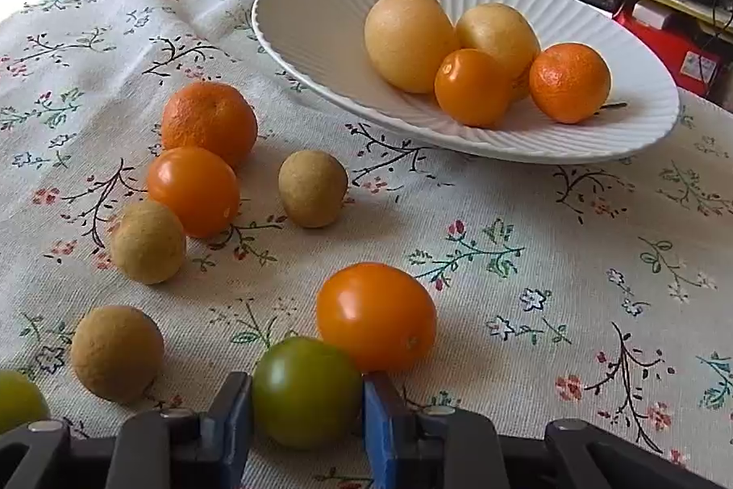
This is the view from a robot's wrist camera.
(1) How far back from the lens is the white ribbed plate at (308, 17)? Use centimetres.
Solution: roughly 28.3 cm
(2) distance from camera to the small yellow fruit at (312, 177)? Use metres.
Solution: roughly 0.208 m
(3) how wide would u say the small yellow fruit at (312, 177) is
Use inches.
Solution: roughly 0.9 in
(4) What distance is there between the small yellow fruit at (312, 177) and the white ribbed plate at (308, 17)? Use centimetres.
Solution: roughly 11.7 cm
